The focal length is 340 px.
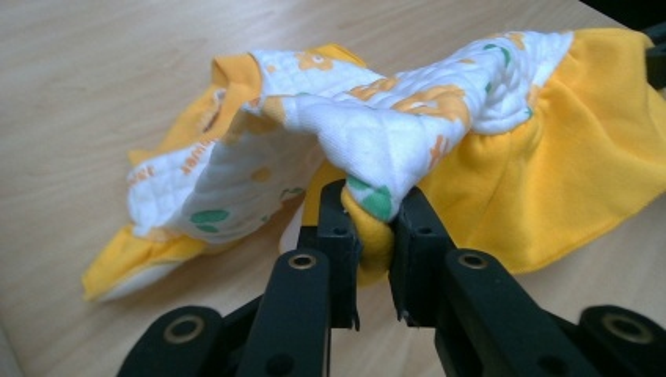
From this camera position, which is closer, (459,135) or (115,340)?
(459,135)

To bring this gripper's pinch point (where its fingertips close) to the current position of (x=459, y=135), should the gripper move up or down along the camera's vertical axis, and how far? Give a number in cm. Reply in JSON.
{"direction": "up", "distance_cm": 2.2}

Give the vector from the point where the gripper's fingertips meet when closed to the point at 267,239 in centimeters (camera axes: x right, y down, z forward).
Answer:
(-4.9, 2.3, 9.0)

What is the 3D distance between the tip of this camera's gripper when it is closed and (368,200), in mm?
28

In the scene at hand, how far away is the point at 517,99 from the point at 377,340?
13.7 cm

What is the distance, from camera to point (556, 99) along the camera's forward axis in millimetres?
168

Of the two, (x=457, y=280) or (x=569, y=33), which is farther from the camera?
(x=569, y=33)

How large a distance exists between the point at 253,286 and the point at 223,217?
1.92 inches

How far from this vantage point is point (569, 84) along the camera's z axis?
0.559ft

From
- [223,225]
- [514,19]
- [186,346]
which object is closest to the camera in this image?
[186,346]

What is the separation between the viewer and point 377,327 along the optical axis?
185mm

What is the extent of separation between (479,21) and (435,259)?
1.156 feet

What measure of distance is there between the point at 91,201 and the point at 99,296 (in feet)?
0.214

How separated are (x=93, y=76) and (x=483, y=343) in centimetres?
30.1

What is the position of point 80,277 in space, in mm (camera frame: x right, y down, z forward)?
(-135, 47, 180)

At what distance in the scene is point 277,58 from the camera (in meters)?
0.242

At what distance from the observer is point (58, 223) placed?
19.3cm

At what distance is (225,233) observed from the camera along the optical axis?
17.1 centimetres

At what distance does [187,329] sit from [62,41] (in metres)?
0.311

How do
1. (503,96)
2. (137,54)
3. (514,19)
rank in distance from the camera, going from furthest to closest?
1. (514,19)
2. (137,54)
3. (503,96)

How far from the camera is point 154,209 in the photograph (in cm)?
18.5

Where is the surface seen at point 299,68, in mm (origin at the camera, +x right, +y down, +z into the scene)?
(-24, -84, 237)

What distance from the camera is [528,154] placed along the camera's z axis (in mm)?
160

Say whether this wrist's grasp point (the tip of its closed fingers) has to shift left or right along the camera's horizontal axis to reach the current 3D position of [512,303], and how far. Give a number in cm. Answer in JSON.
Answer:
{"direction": "right", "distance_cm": 2.2}

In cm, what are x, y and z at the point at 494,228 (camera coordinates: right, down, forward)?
(7.8, 1.9, 16.4)

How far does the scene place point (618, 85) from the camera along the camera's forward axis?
0.162 m

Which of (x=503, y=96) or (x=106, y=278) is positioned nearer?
(x=503, y=96)
